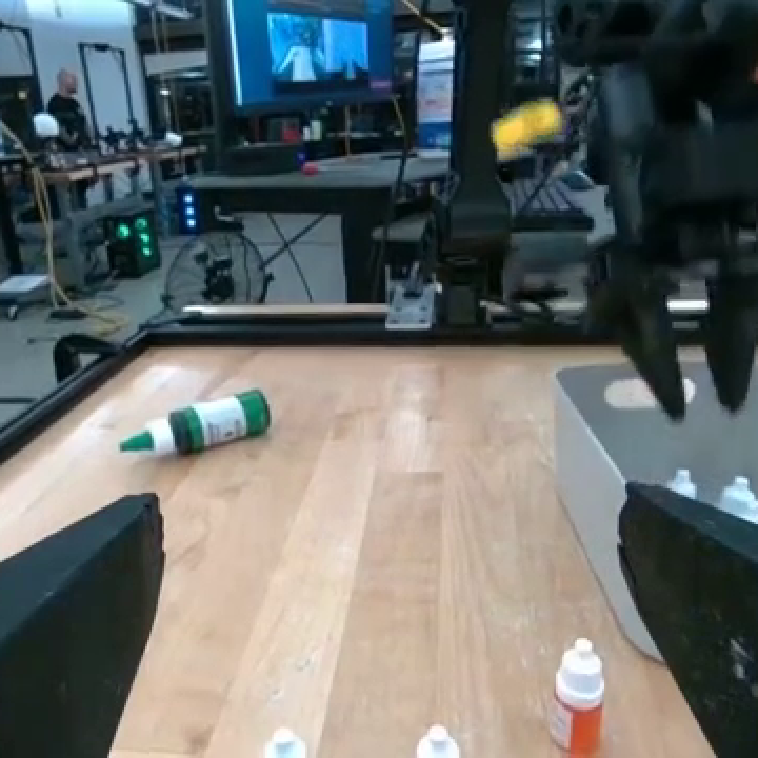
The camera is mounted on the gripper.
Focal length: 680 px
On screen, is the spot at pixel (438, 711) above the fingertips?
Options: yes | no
no
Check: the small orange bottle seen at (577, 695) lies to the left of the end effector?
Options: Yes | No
No
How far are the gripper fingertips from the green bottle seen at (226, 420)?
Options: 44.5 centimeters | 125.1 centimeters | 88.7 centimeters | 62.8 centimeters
44.5 centimeters
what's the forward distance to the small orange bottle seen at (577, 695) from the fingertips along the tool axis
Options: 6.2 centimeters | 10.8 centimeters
10.8 centimeters
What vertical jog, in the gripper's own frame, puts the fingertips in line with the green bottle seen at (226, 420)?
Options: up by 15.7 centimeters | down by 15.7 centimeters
down by 15.7 centimeters
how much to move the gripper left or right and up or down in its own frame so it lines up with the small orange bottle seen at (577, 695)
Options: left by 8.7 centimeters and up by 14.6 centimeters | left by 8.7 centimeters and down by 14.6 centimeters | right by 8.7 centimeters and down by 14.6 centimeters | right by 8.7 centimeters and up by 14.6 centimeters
right by 8.7 centimeters and down by 14.6 centimeters
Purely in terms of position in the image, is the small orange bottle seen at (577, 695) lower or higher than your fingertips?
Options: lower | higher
lower
